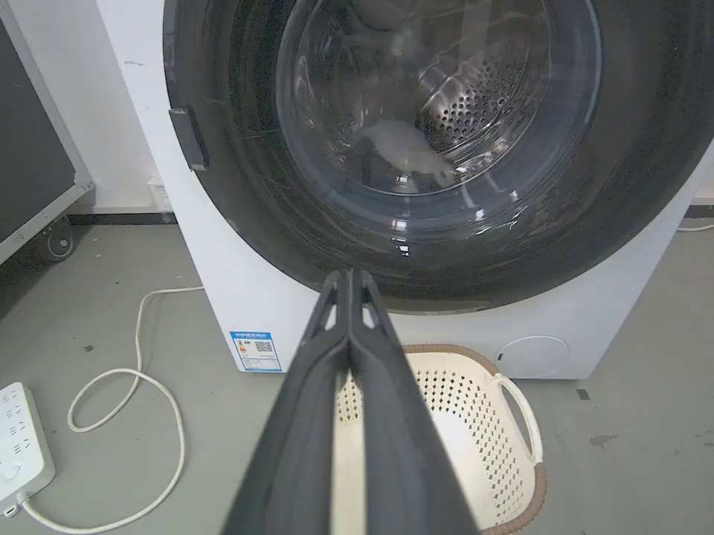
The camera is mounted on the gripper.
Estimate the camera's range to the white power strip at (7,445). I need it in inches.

23.0 inches

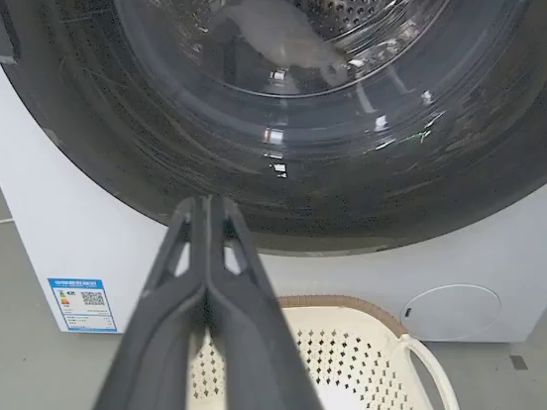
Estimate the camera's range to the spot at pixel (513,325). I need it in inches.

24.9 inches

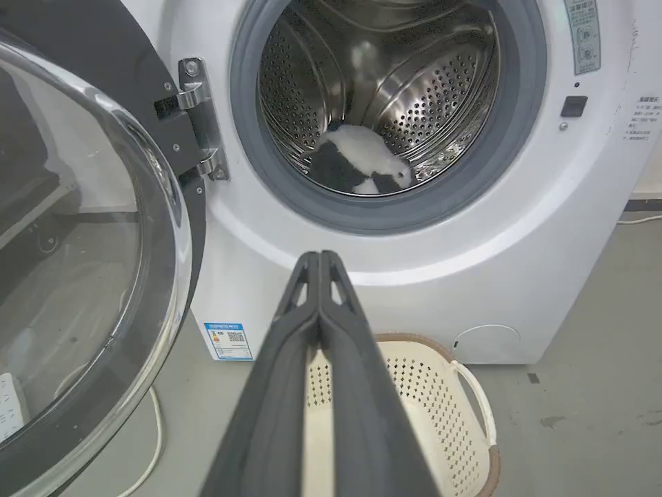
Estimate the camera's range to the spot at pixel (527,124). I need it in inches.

14.6 inches

